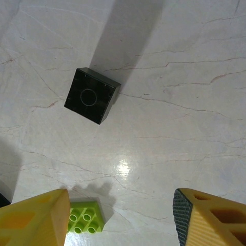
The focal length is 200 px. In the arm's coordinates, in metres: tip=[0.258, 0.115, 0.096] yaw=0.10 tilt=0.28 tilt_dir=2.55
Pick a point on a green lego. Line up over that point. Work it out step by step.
Green lego: pixel (85, 217)
Spot straight below the gripper: (142, 136)
Offset right in the picture ≈ -0.056 m
Offset up in the picture ≈ -0.087 m
Picture right, in the arm's axes = (cos(yaw), sin(yaw)) = (cos(0.10), sin(0.10)) = (0.995, 0.100)
Picture up, in the arm's axes = (-sin(yaw), cos(yaw)) = (-0.100, 0.995)
Move = offset right · picture right + offset up · picture up = -0.056 · (0.995, 0.100) + (-0.087) · (-0.100, 0.995) = (-0.047, -0.092) m
New position = tip + move = (0.258, 0.115) + (-0.047, -0.092) = (0.211, 0.023) m
Length of the move = √((-0.047)² + (-0.092)²) = 0.103 m
Lined up before the move (within 0.02 m)? 0.103 ≥ 0.02, so no
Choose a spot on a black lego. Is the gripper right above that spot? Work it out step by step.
Black lego: pixel (91, 96)
Spot straight below the gripper: (142, 136)
Offset right in the picture ≈ -0.035 m
Offset up in the picture ≈ 0.039 m
Picture right, in the arm's axes = (cos(yaw), sin(yaw)) = (cos(0.10), sin(0.10)) = (0.995, 0.100)
Picture up, in the arm's axes = (-sin(yaw), cos(yaw)) = (-0.100, 0.995)
Move = offset right · picture right + offset up · picture up = -0.035 · (0.995, 0.100) + 0.039 · (-0.100, 0.995) = (-0.039, 0.035) m
New position = tip + move = (0.258, 0.115) + (-0.039, 0.035) = (0.219, 0.150) m
Length of the move = √((-0.039)² + 0.035²) = 0.052 m
Lined up (within 0.02 m)? 0.052 ≥ 0.02, so no
